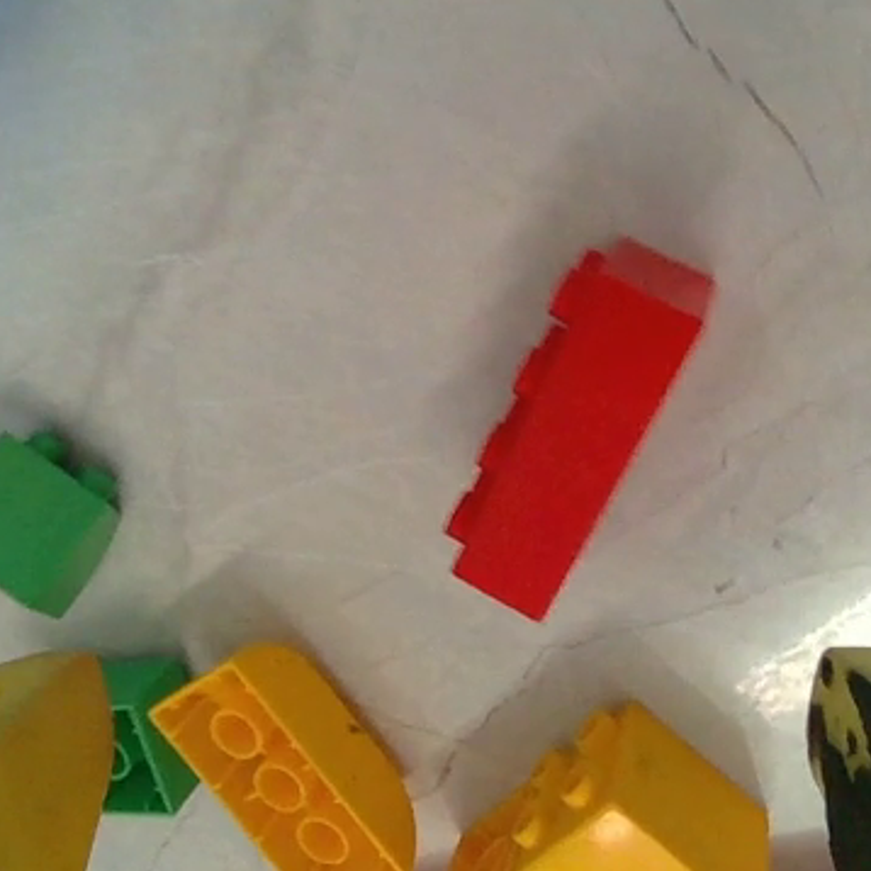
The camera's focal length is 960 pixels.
To set a sponge in the same half of the image as the red lego @ column 580, row 426, should the robot put it in the left or right half? Return JSON. Answer: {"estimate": "right"}
A caption banner slides in from one edge of the photo. From which edge, top or bottom, must it come to cover the yellow lego @ column 611, row 823 before the red lego @ column 580, row 426? Return JSON. Answer: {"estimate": "bottom"}
